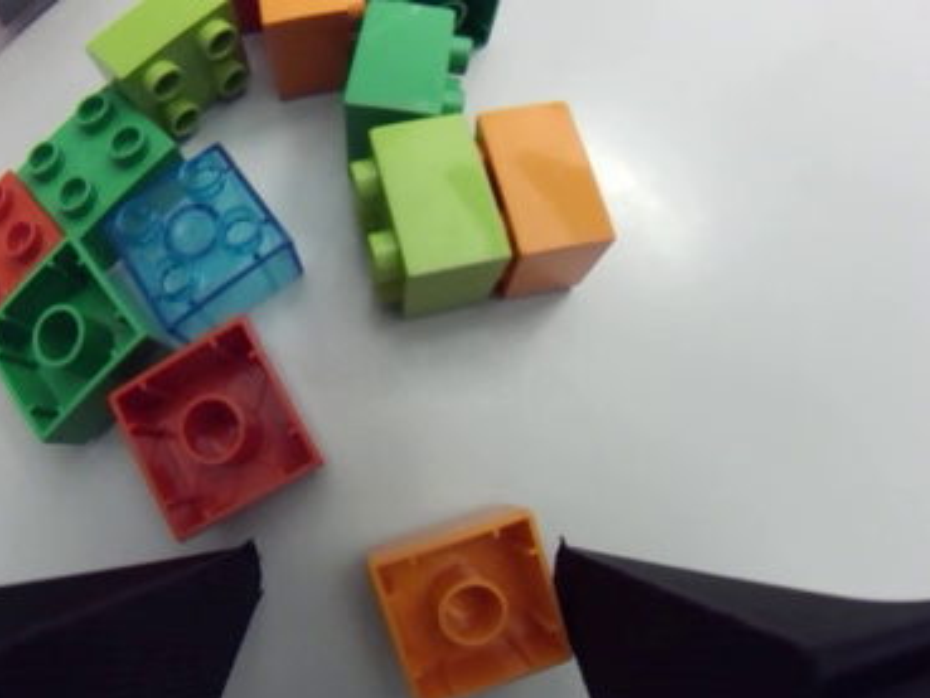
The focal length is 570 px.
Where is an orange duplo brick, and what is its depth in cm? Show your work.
Position in the image: (465, 590)
Edges: (391, 632), (549, 579)
Apparent size = √((549 − 391)² + (632 − 579)²) = 167 px
Real size ≈ 3.2 cm
Distance from the camera = focal length × real size ÷ apparent size = 570 × 3.2 ÷ 167 = 10.9 cm
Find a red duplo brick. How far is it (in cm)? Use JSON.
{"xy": [6, 238], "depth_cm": 10.0}
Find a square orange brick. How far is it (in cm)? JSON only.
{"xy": [308, 26], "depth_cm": 10.4}
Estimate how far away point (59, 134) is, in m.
0.107
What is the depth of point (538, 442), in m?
0.126
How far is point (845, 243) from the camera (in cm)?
13.7
